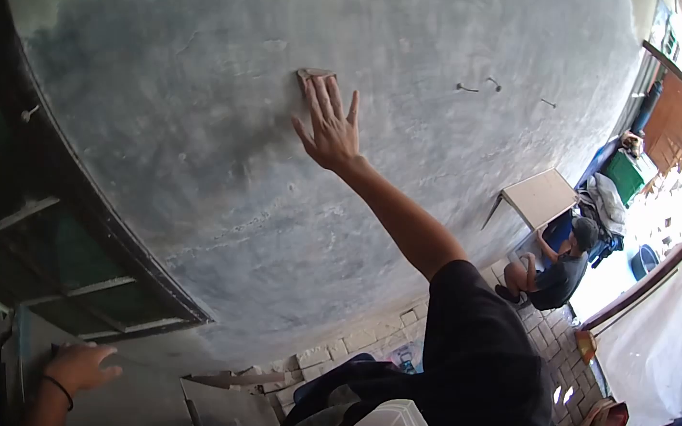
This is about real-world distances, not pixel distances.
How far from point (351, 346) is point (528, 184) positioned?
4.774 feet

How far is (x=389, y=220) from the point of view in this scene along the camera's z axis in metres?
0.475

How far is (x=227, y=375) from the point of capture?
1.505 metres

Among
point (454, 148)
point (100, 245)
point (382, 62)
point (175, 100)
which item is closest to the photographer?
point (175, 100)

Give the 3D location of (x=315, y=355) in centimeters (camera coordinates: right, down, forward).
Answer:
(-15.5, 93.9, 177.0)

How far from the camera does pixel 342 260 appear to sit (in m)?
1.013

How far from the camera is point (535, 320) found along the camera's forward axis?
1895 mm

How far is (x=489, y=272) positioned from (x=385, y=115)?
204.0 centimetres

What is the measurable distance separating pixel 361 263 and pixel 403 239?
2.143 ft

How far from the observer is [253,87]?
439 mm

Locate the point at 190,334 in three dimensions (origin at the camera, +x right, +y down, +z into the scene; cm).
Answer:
(-63.5, 53.5, 108.0)

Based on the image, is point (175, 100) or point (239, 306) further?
point (239, 306)

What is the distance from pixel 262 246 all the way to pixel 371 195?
41.8 cm

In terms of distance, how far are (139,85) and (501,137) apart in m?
0.968

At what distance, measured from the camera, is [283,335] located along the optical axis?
4.623 feet

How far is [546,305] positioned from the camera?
1.688 m

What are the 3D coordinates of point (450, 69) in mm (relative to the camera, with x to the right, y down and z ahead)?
(242, -306, 555)

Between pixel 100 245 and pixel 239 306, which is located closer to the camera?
pixel 100 245

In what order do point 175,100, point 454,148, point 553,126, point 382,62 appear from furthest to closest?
1. point 553,126
2. point 454,148
3. point 382,62
4. point 175,100

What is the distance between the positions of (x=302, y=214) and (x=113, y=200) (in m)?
0.455

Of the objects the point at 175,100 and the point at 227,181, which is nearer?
the point at 175,100

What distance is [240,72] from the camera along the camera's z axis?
0.409 meters

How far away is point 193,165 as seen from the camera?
507 millimetres
